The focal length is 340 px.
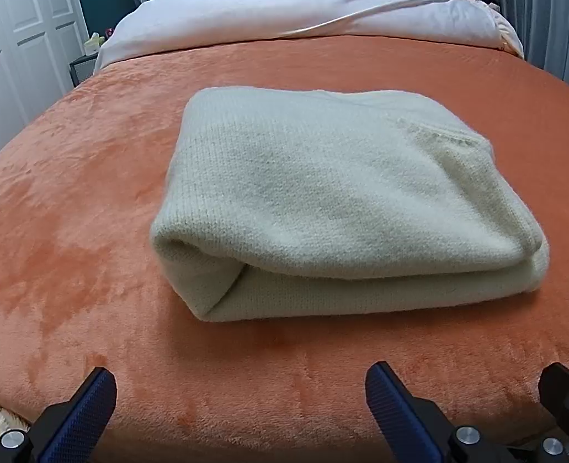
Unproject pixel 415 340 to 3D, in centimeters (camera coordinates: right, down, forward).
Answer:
(8.2, 6.3, 18.9)

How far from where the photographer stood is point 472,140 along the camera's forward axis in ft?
0.675

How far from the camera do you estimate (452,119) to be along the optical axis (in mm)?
251

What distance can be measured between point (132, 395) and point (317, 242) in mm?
135

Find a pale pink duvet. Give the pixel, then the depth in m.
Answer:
(311, 6), 0.960 m

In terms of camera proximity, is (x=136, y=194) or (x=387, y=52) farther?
(x=387, y=52)

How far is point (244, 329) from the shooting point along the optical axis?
19.5 centimetres

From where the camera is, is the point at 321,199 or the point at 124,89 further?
the point at 124,89

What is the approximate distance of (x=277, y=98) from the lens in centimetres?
23.5

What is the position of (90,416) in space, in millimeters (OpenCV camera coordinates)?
(-56, 53, 77)

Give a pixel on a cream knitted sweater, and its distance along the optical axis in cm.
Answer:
[338, 199], 17.6 cm

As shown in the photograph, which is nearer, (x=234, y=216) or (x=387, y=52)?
(x=234, y=216)

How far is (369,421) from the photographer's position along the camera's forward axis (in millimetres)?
163

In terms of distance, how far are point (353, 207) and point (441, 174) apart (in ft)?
0.277

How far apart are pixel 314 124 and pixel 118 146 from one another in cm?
30.6

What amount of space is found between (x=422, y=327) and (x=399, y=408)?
123 mm

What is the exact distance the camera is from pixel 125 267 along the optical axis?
23.0 cm

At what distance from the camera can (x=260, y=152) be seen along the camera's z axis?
181 mm

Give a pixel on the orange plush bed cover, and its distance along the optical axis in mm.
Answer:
(29, 243), 254 mm

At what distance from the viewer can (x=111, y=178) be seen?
335 millimetres
